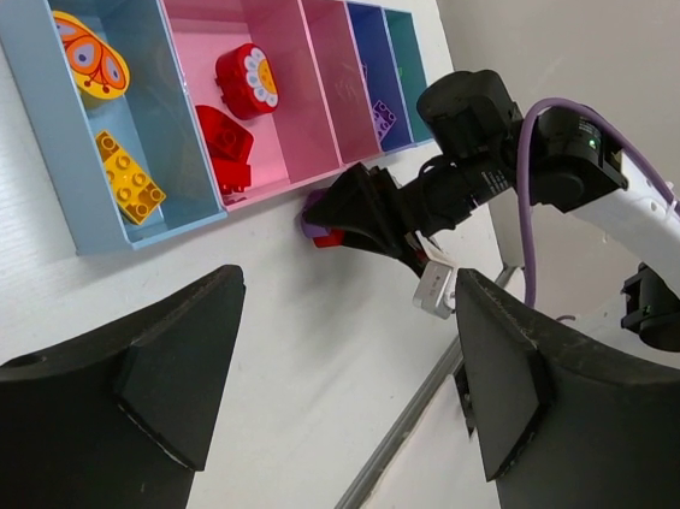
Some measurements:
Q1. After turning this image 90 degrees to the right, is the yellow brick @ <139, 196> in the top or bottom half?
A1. top

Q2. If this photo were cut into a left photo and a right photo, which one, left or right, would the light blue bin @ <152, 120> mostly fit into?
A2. left

